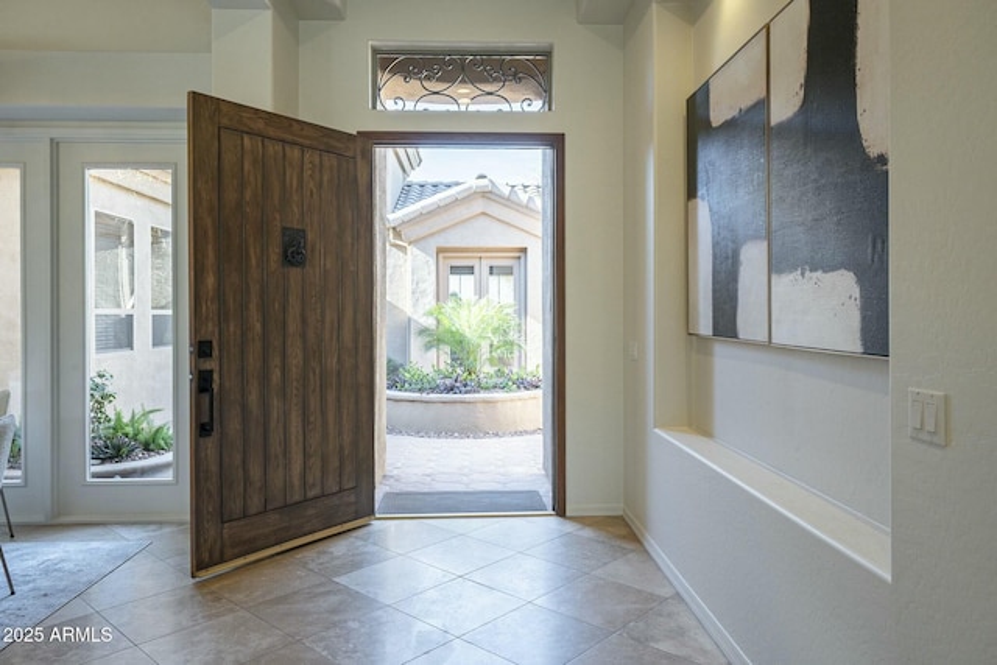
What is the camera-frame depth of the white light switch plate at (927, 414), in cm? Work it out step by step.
Edges: (927, 390), (928, 443)
Real size parallel to the image plane ≈ 11.2 cm
Apparent size = √((928 - 927)² + (443 - 390)²) = 53 px
Focal length ≈ 620 px
Depth = focal length × real size / apparent size = 620 × 11.2 / 53 = 131.0 cm
